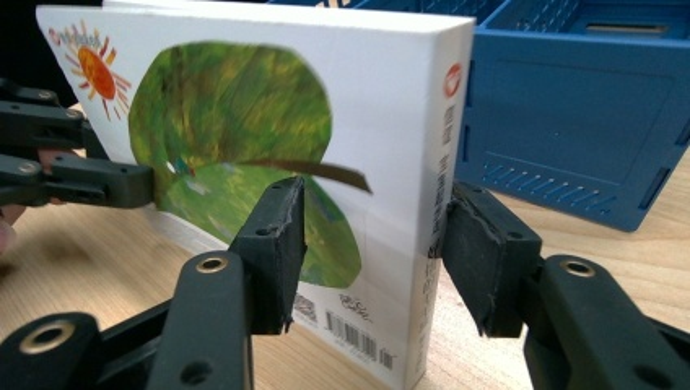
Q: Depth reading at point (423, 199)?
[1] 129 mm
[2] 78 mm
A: [2] 78 mm
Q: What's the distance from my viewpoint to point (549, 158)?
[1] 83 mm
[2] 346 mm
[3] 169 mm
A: [3] 169 mm
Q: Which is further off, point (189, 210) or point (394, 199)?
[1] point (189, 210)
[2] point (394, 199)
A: [1] point (189, 210)
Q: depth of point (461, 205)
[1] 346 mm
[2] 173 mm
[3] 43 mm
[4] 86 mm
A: [4] 86 mm
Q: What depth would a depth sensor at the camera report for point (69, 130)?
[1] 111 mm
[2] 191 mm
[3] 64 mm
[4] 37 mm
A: [2] 191 mm
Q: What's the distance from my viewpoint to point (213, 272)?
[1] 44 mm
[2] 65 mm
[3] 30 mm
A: [2] 65 mm
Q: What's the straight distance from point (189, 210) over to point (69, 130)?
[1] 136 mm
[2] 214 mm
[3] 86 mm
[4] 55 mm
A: [3] 86 mm
